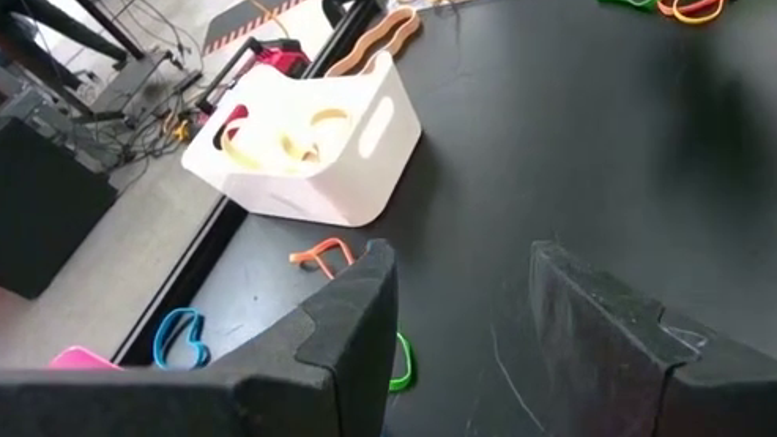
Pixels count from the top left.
What's the distance between the gripper's fingertips and the white basket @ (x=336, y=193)?
295 mm
